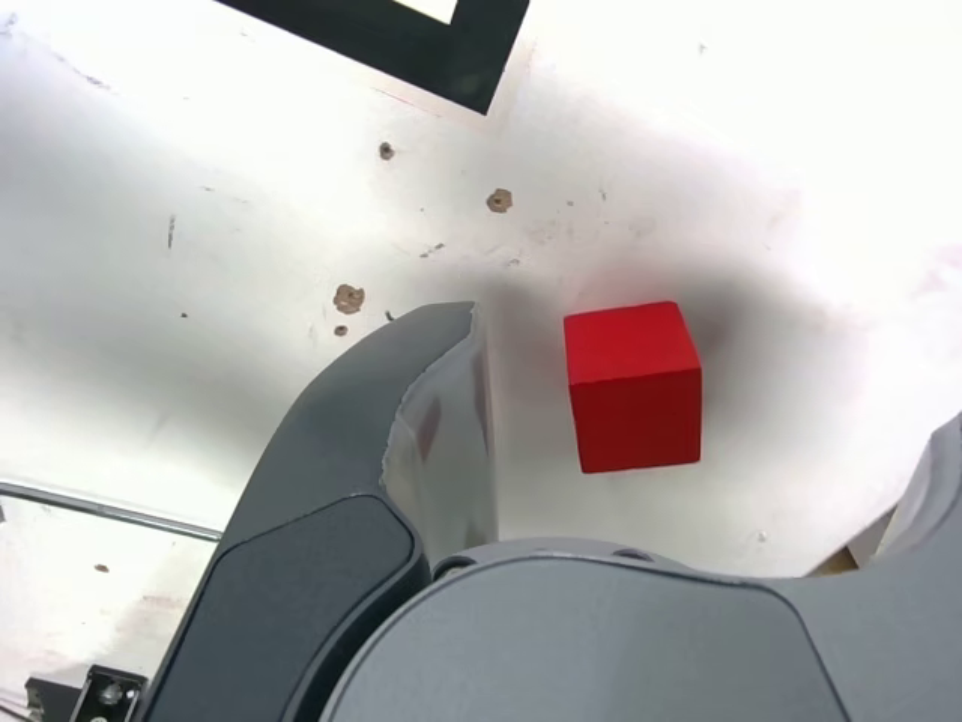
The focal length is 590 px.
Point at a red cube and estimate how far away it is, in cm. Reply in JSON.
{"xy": [632, 385], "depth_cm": 17.5}
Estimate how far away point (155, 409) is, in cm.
24.8
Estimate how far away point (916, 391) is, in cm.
22.1
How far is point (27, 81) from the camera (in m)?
0.174
